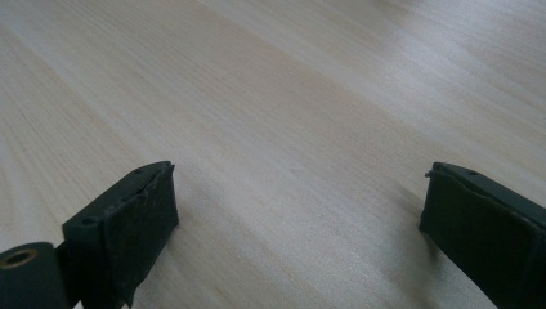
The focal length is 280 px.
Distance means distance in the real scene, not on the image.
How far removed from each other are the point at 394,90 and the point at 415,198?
5.2 centimetres

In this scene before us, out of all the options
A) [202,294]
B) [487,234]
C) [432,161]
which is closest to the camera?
[487,234]

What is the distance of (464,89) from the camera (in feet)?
0.420

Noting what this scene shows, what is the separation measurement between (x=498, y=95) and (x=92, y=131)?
0.591 ft

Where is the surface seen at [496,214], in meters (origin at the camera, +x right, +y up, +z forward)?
(0.049, -0.013, 0.060)

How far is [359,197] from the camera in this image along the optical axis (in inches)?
4.10

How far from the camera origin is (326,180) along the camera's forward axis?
10.7cm

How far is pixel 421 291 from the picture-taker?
90 millimetres

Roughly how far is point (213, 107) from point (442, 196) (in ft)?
0.302

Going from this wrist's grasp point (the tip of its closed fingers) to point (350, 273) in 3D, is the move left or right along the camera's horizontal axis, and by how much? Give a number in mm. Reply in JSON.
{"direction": "right", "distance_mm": 17}

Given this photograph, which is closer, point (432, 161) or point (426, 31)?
point (432, 161)

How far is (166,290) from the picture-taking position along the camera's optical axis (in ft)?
0.293

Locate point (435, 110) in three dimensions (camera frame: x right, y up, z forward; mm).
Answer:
(72, 19, 123)

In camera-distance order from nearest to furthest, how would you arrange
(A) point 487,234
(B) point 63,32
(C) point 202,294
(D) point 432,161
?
(A) point 487,234 < (C) point 202,294 < (D) point 432,161 < (B) point 63,32

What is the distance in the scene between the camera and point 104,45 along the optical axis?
14.1cm

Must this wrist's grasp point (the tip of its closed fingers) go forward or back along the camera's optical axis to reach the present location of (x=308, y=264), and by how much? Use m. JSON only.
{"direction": "back", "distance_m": 0.019}

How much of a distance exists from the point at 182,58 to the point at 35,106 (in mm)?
67

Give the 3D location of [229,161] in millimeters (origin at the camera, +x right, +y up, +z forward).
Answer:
(-17, -3, 111)

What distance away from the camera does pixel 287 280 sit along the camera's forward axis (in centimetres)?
9.1

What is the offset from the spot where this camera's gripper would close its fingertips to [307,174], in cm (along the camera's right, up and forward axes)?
(0.5, -0.1, -0.4)

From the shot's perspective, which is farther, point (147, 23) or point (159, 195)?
point (147, 23)

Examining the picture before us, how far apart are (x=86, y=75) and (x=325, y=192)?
0.122m

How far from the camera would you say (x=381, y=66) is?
135mm

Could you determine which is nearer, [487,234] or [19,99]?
[487,234]

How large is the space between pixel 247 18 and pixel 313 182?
0.099 metres

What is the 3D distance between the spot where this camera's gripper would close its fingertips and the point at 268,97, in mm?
37

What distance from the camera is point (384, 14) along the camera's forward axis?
0.153 metres
